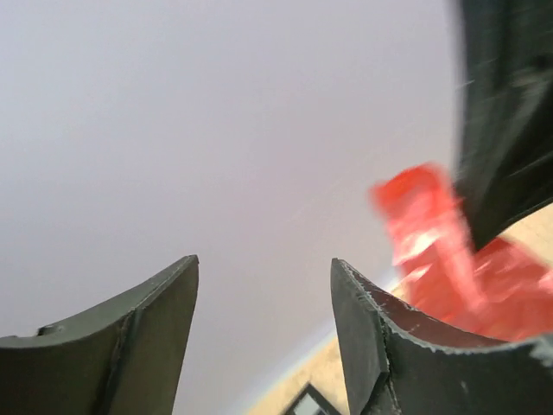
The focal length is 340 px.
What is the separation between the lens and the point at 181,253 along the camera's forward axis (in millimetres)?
566

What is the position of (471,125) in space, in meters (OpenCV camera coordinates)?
(0.081, -0.036, 0.143)

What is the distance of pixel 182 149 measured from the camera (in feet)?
1.69

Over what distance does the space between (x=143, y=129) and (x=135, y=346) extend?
0.46 metres

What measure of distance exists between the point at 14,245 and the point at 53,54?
27.3 centimetres

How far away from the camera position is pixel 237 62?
19.74 inches

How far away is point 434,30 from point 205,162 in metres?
0.47

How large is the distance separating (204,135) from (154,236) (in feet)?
0.60

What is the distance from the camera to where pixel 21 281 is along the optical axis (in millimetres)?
500

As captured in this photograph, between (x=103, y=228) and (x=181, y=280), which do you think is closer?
(x=181, y=280)

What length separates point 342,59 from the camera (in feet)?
1.83

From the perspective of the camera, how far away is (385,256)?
69.2 cm

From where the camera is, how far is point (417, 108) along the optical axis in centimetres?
62.4

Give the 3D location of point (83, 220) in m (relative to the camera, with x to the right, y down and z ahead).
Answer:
(-0.299, 0.015, 0.503)

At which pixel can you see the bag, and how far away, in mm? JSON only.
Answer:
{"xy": [449, 259], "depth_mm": 142}

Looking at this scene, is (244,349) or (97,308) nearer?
(97,308)

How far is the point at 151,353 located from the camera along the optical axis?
95 millimetres

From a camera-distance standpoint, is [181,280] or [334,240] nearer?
[181,280]
